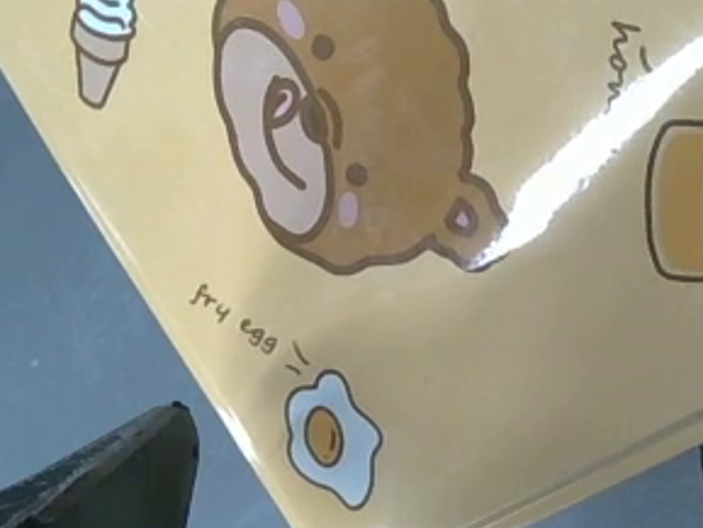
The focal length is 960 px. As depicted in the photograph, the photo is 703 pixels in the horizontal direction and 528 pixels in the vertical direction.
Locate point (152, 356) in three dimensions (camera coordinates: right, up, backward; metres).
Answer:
(-0.053, -0.025, -0.267)

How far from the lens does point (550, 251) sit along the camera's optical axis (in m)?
0.125

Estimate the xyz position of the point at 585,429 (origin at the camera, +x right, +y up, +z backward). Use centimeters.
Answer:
(3.2, -2.3, -12.8)

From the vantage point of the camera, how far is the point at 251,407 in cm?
16.4

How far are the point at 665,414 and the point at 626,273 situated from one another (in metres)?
0.020

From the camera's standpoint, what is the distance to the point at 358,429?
15.2 centimetres

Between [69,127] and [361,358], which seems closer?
[361,358]

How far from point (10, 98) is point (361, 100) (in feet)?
0.578

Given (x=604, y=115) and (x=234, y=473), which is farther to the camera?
(x=234, y=473)

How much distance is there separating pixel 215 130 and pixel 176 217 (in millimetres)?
18

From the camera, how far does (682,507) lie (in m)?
0.179

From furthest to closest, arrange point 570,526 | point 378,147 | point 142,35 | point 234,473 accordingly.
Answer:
point 234,473 → point 570,526 → point 142,35 → point 378,147

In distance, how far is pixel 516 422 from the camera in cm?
13.4

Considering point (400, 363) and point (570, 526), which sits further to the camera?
point (570, 526)

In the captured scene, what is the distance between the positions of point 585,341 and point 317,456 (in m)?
0.054

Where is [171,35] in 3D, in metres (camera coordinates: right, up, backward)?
(-0.028, 0.036, -0.157)

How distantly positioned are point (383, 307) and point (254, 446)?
0.039 meters

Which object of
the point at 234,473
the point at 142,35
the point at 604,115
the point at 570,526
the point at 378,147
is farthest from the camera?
the point at 234,473

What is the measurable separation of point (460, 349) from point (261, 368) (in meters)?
0.039

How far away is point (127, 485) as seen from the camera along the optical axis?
0.121 meters

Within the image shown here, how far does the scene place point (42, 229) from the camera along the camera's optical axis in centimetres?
28.6

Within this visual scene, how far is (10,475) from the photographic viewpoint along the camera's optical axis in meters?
0.320

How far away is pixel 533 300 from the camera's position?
0.418 feet
